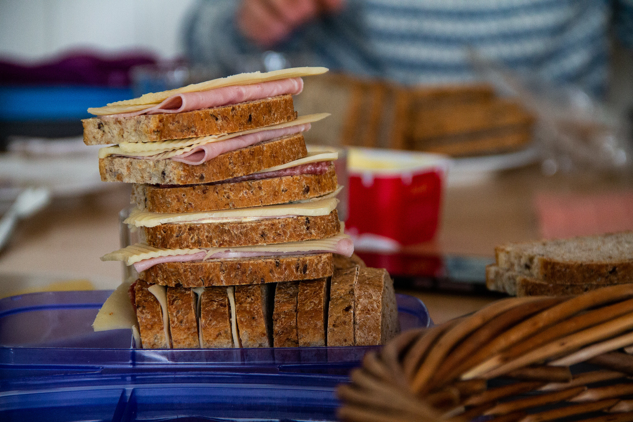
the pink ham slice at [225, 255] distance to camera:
0.45 m
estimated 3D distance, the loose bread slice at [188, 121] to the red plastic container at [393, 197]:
0.29 m
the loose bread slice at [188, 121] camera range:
0.43 m
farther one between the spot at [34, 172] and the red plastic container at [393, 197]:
the spot at [34, 172]
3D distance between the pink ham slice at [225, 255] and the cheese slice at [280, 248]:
0.03 m
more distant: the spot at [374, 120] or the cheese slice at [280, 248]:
the spot at [374, 120]
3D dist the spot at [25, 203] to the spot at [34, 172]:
0.12 m
